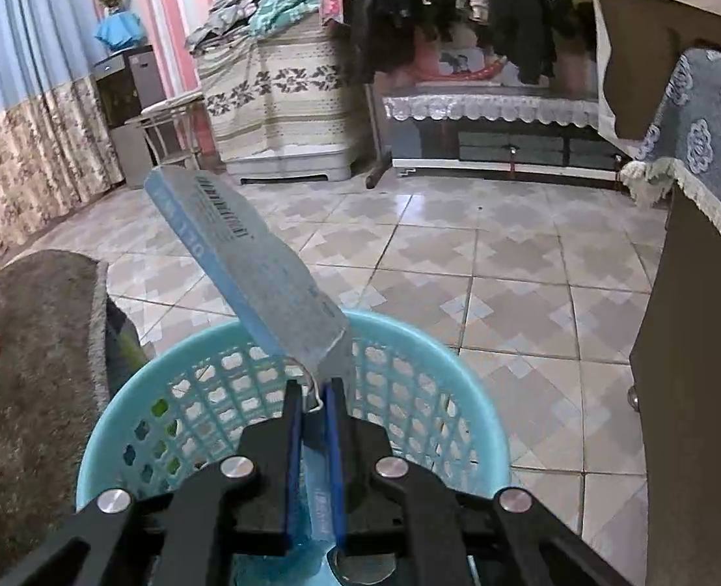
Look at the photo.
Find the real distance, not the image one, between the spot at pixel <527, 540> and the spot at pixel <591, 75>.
220.3 centimetres

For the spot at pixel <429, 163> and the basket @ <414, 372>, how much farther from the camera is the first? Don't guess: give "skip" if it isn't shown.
156.5 centimetres more distance.

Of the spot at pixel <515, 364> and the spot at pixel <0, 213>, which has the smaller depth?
Pretty sure it's the spot at pixel <515, 364>.

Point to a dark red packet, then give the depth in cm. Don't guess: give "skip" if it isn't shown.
skip

